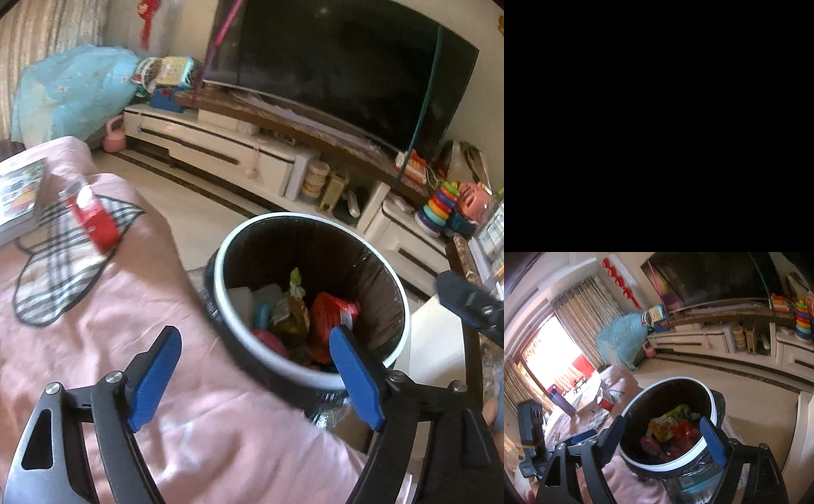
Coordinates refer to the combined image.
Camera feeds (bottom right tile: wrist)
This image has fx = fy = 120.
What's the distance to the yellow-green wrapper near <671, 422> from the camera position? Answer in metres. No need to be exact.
The yellow-green wrapper near <671, 422> sits about 0.25 metres away.

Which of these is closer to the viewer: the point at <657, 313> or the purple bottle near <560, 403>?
The purple bottle near <560, 403> is closest.

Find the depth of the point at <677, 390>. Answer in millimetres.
It's roughly 288 millimetres from the lens.

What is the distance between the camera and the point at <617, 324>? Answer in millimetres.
1713 millimetres.

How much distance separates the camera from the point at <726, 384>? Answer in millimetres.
It's 794 millimetres away.

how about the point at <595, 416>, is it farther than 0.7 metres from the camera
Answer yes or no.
No

